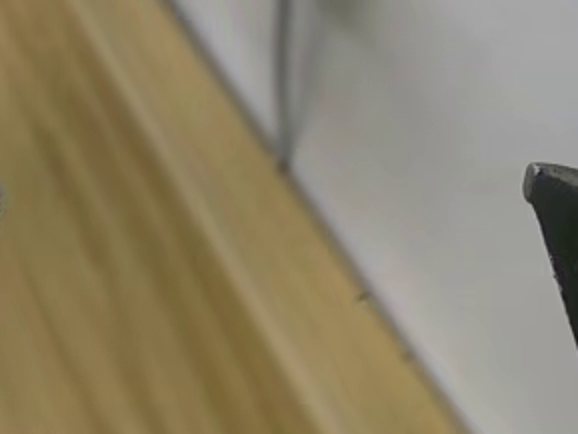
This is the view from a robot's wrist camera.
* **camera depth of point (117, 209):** 46.0 cm.
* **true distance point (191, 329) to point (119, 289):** 4.7 cm.
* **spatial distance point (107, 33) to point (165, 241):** 16.7 cm.
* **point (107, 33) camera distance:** 52.4 cm.
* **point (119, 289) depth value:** 43.7 cm.
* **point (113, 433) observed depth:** 39.9 cm.
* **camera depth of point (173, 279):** 44.1 cm.
